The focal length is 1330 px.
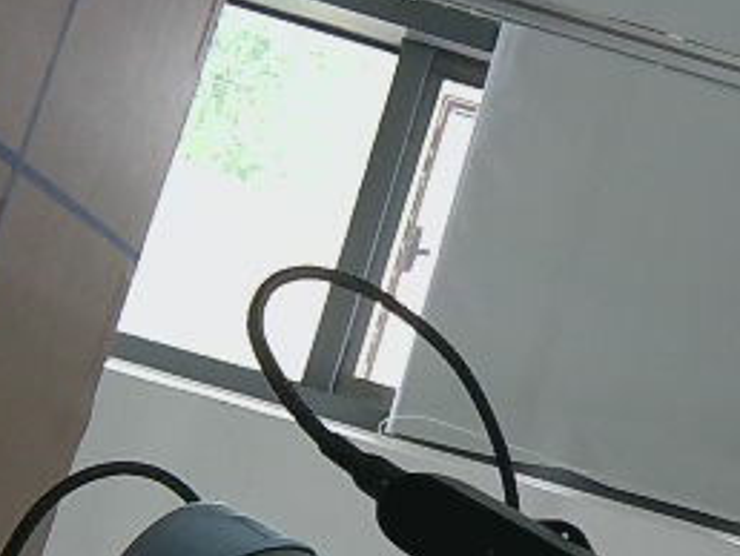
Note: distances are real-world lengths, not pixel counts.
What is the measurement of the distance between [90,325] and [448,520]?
105.9cm

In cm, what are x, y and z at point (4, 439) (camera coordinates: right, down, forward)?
(-32.3, 14.7, 124.0)

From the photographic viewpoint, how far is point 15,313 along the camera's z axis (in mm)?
1179

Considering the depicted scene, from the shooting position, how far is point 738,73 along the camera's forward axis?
4.948 ft

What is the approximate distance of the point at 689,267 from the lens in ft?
9.38

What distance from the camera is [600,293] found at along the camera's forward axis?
286.6 cm

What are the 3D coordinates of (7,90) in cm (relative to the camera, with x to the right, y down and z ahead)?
(-26.3, -13.6, 104.0)

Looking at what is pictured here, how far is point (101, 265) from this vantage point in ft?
4.47

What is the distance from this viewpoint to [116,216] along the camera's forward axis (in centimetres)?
136.7

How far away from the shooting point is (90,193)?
127.5cm

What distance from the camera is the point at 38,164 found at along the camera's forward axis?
113.6 cm

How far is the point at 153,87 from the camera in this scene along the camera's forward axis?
1.36 meters

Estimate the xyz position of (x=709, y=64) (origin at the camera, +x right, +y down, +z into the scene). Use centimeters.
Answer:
(38.9, -24.7, 151.4)
